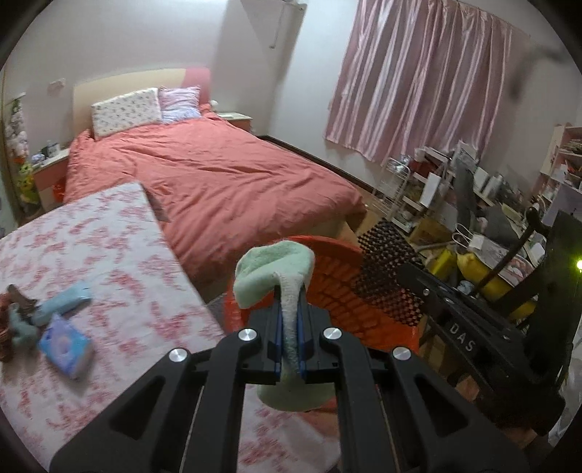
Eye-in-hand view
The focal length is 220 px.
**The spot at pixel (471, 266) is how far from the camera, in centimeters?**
69.4 centimeters

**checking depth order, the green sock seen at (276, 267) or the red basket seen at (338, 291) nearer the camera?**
The green sock

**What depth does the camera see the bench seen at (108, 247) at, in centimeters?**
24.7 centimeters

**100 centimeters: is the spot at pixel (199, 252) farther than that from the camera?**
No

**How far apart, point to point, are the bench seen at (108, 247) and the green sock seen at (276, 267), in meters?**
0.282 meters

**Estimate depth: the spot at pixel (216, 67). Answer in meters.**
1.825 meters

